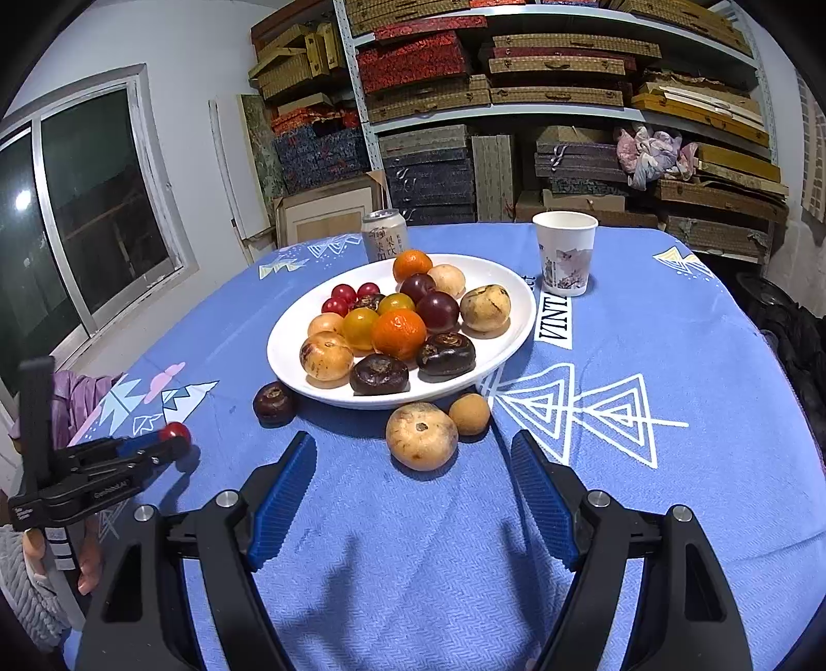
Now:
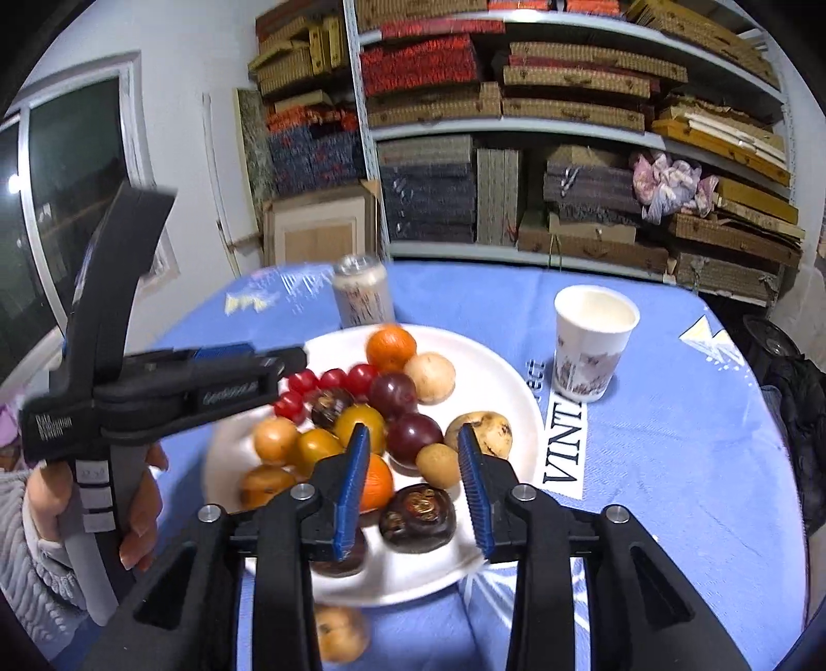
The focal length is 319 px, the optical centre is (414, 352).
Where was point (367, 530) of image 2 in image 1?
[409, 372]
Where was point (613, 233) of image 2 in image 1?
[604, 203]
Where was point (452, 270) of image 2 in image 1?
[456, 227]
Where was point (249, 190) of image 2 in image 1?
[259, 189]
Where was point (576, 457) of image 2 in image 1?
[564, 326]
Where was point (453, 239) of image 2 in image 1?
[455, 220]
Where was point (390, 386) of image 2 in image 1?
[416, 282]
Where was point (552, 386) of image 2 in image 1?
[542, 288]
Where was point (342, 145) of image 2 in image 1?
[345, 141]
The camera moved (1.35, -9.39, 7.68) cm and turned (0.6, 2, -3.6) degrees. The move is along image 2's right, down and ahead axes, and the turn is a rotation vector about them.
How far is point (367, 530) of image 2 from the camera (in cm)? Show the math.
Match in image 1: (409, 372)
Lens distortion: too large to triangulate
Depth ≈ 18.0 cm
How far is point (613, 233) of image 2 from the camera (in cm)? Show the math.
Match in image 1: (604, 203)
Lens distortion: too large to triangulate
Depth ≈ 95.6 cm
